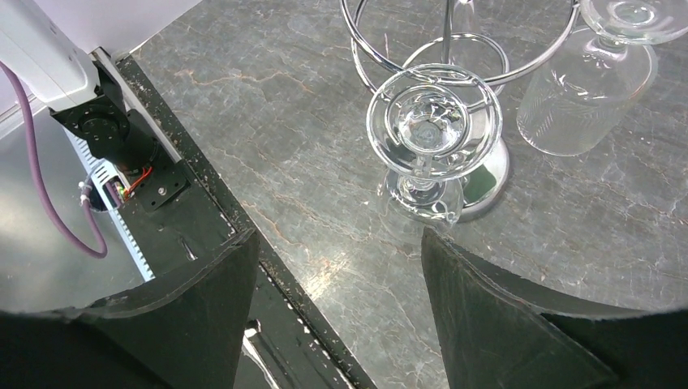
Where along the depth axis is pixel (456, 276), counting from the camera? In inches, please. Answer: 4.1
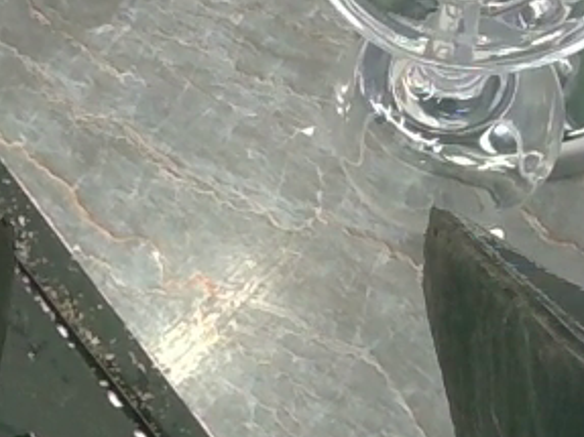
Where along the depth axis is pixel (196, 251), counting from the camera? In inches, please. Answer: 16.2
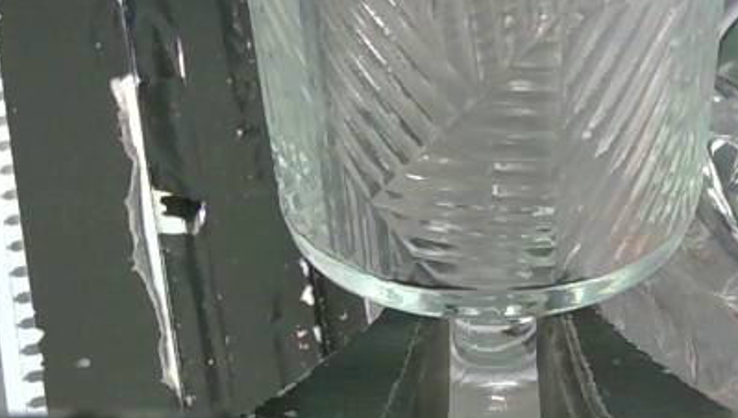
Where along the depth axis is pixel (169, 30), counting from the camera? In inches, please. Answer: 14.7
